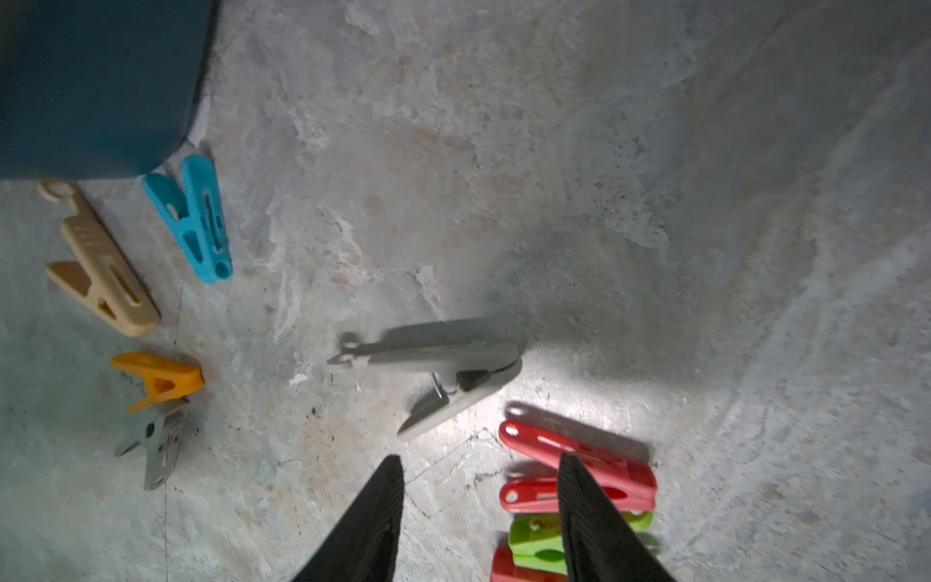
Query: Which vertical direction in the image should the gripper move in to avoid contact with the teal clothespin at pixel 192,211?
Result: down
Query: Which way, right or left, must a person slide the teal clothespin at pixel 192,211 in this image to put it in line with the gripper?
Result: right
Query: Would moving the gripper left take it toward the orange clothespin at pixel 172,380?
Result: yes
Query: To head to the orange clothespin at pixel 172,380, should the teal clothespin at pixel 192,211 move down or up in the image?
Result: down
